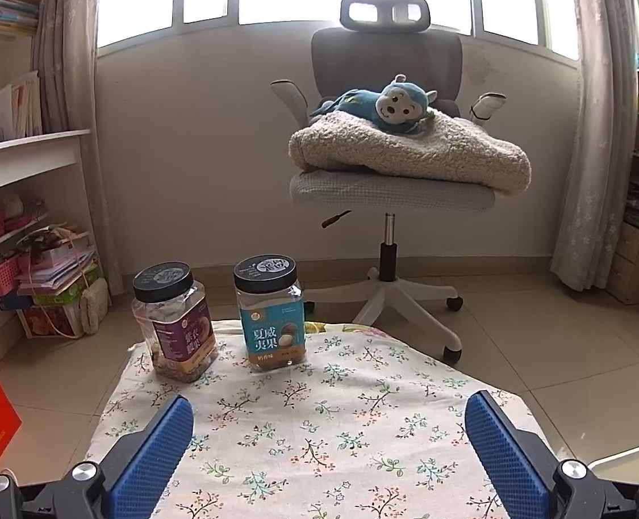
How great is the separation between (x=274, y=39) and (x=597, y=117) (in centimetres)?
128.8

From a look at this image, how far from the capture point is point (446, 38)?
97.8cm

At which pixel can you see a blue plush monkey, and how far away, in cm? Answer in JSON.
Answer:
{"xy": [382, 105], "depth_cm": 73.9}

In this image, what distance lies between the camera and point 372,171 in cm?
75.7

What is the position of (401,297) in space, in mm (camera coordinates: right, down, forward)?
(243, 110, 1017)

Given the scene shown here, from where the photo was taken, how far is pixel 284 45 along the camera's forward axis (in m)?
1.141

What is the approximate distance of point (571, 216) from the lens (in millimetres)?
1223

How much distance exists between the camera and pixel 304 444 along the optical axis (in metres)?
0.388

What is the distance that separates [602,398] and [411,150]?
86.7cm

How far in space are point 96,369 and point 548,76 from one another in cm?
213.5

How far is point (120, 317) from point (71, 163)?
64.4 centimetres

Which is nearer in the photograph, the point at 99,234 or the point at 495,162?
the point at 495,162

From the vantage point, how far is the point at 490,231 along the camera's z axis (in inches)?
56.55

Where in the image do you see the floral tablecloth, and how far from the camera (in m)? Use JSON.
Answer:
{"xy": [314, 472], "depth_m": 0.347}

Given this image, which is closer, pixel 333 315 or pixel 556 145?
pixel 333 315

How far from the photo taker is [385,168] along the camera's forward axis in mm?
726

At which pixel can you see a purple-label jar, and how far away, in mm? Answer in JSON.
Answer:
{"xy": [175, 324], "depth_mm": 459}

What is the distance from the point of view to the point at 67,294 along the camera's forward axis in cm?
101.0

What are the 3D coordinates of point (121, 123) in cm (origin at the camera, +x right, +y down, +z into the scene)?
(-78.8, -56.8, 117.0)

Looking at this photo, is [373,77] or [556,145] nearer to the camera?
[373,77]

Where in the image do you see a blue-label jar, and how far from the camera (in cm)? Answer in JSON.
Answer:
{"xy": [271, 315], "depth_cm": 49.2}

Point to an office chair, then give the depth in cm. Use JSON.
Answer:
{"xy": [393, 192], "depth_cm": 72.2}
